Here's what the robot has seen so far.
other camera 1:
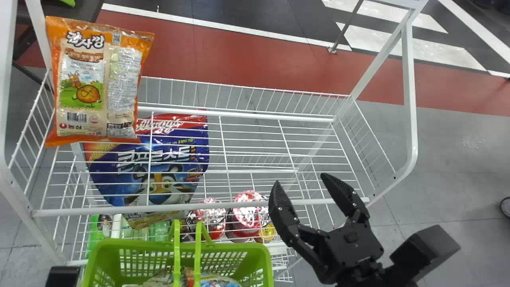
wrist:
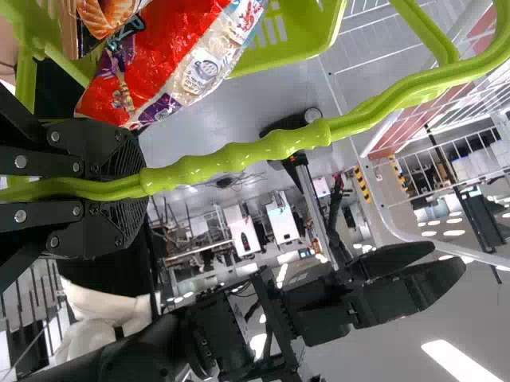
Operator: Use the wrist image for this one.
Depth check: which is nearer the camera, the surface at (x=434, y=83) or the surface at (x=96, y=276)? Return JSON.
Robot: {"estimate": "surface at (x=434, y=83)"}
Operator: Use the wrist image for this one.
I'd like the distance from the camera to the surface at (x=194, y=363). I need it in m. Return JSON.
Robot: {"estimate_m": 0.301}
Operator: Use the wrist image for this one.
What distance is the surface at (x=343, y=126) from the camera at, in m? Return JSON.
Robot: {"estimate_m": 0.136}
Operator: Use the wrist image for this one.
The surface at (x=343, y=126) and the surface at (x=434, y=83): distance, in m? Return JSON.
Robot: {"estimate_m": 0.047}
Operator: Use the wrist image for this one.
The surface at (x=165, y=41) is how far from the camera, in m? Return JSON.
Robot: {"estimate_m": 0.191}
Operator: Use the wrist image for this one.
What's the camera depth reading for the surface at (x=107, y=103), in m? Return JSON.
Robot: {"estimate_m": 0.216}
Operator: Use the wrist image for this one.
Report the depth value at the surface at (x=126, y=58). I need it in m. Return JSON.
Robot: {"estimate_m": 0.202}
